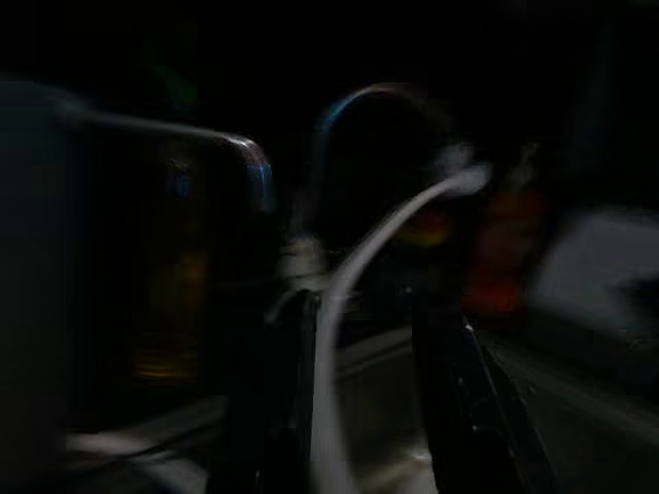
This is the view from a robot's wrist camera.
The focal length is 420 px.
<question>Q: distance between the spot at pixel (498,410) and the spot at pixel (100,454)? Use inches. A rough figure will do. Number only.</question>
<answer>13</answer>
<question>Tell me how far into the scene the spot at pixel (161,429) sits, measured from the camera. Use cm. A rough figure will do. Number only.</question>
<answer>33</answer>
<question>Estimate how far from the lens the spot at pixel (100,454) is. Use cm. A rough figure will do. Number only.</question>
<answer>30</answer>
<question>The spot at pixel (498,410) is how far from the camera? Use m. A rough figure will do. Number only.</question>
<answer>0.07</answer>
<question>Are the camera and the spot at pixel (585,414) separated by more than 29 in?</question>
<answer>nope</answer>
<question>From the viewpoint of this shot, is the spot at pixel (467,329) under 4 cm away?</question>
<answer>nope</answer>
